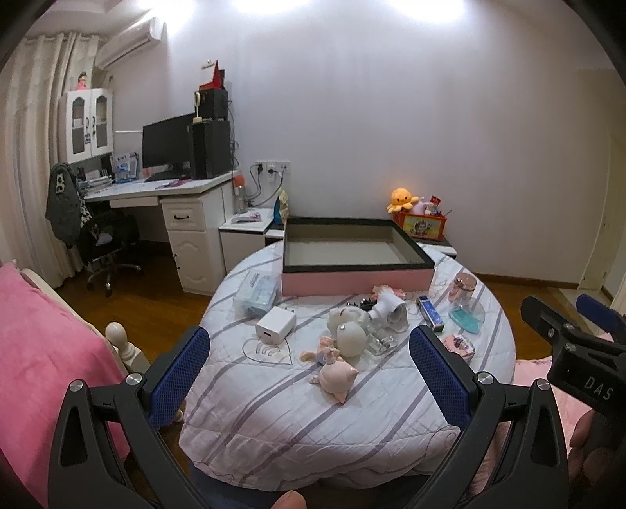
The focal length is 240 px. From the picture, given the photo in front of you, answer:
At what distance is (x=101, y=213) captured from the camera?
1286 millimetres

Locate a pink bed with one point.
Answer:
(43,337)

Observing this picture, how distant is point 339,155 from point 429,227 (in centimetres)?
74.0

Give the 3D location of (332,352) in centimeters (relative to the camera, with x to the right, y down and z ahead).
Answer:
(2.8, 10.7, 25.5)

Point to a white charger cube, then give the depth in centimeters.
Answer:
(276, 325), 31.7 centimeters

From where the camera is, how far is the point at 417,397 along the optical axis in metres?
0.229

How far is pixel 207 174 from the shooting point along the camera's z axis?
51.77 inches

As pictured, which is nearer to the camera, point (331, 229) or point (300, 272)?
point (300, 272)

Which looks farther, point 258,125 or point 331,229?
point 258,125

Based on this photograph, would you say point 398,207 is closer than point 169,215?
No

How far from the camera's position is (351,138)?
1.409 m

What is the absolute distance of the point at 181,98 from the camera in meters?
1.386

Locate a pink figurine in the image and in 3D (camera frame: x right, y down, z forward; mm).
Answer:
[335,376], at (31, 127, 236)

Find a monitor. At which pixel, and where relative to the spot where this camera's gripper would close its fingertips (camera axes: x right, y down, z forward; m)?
[168,145], offset (-1.009, -0.853, 1.285)

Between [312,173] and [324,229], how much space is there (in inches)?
42.39

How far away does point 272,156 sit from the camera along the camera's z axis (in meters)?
1.538

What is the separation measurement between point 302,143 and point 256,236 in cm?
68.9

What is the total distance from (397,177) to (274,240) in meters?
0.914

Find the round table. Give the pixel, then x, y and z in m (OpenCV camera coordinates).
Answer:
(274, 411), at (-0.036, 0.168, 0.224)

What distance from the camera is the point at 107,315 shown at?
1198 millimetres

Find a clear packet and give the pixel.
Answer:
(256, 292)

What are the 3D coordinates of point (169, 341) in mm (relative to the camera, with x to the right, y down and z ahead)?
(-759, 462, 1122)

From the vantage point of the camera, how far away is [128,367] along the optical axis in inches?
19.82
